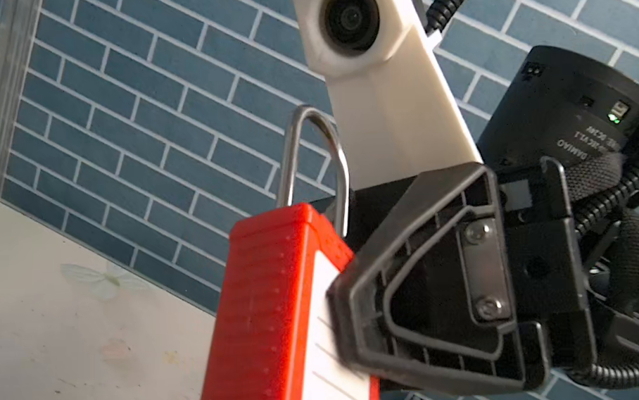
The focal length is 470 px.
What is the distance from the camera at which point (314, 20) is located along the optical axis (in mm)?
169

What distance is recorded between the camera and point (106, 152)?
0.693 meters

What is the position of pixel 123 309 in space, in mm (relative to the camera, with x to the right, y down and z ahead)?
(-247, 130, 568)

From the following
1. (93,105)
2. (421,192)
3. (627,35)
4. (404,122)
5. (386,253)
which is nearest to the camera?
(386,253)

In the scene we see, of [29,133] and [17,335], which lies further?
[29,133]

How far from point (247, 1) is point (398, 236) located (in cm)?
58.0

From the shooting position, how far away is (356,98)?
18.4 centimetres

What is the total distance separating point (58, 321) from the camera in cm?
49.8

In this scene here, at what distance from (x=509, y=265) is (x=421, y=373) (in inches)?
2.37

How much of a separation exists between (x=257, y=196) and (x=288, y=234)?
58.4cm

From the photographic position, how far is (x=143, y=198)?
0.698 metres

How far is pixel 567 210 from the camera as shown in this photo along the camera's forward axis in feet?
0.520

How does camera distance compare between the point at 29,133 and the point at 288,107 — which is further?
the point at 29,133

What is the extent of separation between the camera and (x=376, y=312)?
104 mm

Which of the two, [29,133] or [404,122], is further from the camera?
[29,133]

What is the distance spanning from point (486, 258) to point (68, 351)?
0.466m

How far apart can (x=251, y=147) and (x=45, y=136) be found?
1.072 feet

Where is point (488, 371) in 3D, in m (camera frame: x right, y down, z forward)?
(0.048, 0.046, 0.136)

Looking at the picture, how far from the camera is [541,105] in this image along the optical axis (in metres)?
0.221

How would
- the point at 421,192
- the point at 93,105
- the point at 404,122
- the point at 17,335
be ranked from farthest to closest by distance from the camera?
the point at 93,105
the point at 17,335
the point at 404,122
the point at 421,192

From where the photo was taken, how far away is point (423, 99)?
17.8 cm

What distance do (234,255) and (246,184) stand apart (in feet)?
1.902

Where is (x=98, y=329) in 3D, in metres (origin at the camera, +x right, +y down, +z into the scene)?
(-0.254, 0.140, 0.517)
